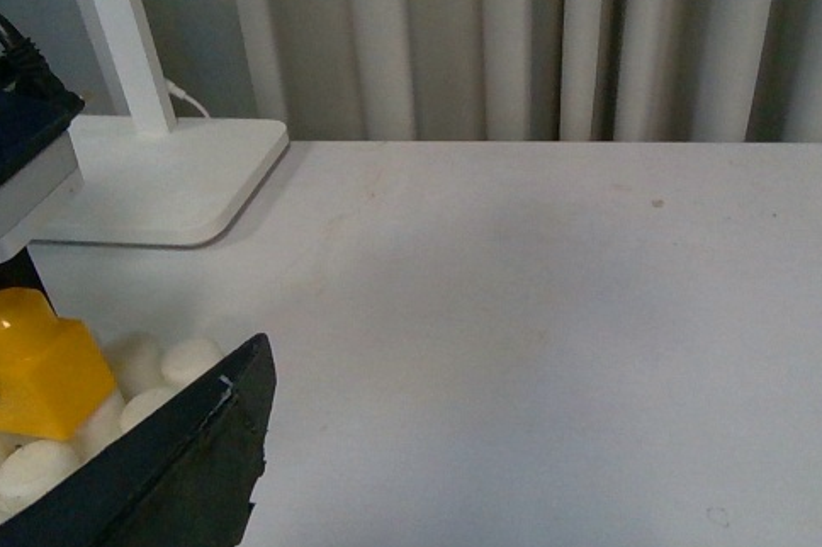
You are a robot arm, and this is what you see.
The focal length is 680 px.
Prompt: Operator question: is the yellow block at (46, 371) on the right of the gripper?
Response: no

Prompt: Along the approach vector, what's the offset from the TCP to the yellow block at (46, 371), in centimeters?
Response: 10.8 cm

